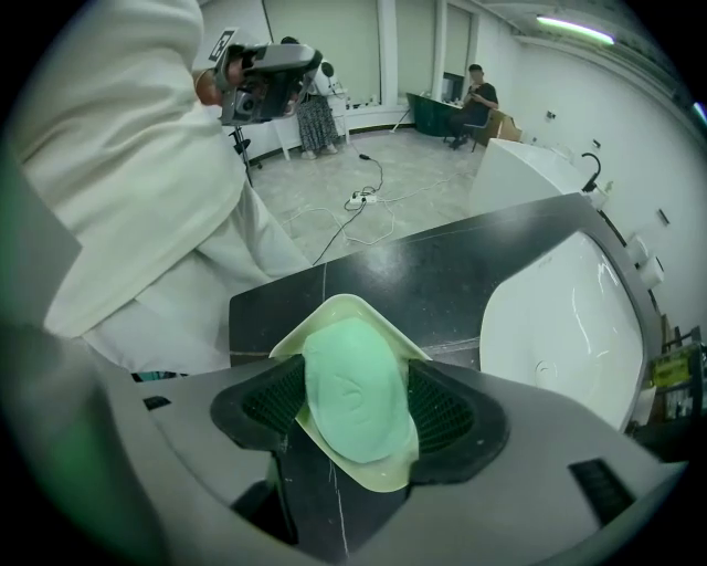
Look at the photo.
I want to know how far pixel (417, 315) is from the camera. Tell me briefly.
It's about 0.4ft away.
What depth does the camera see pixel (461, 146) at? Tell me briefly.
6.5ft from the camera.
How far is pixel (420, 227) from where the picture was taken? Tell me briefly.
3.9ft, roughly.
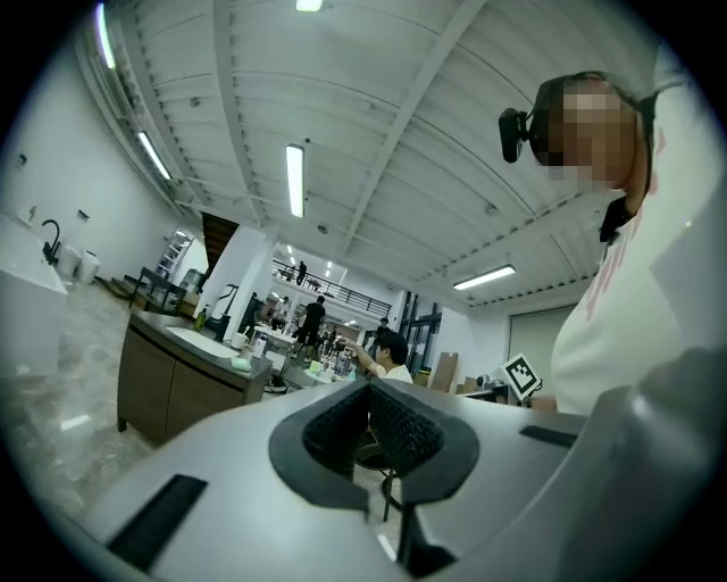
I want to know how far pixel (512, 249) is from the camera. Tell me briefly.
It's about 6.5ft away.
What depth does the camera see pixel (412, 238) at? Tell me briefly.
8.6ft from the camera.
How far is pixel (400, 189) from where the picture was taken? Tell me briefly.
6.1ft, roughly.
